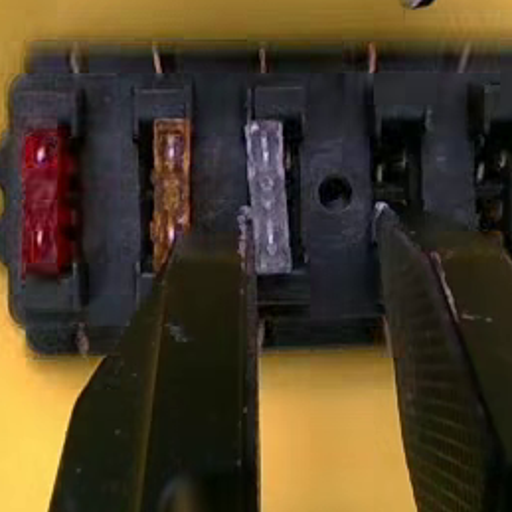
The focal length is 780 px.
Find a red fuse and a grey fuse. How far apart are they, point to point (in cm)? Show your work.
Red fuse: at (46, 198), depth ≈ 10.9 cm
Grey fuse: at (269, 194), depth ≈ 11.4 cm
Offset in the image plane ≈ 3.2 cm
Depth offset = 11.4 - 10.9 = 0.5 cm
Straight-line distance = sqrt(offset in the image plane^2 + depth offset^2) = sqrt(3.2^2 + 0.5^2) = 3.2 cm
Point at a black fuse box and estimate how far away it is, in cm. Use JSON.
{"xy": [327, 287], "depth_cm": 11.5}
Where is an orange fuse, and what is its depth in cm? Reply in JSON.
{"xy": [172, 190], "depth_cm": 11.2}
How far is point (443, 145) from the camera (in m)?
0.118
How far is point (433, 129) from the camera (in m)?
0.117
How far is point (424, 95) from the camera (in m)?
0.116
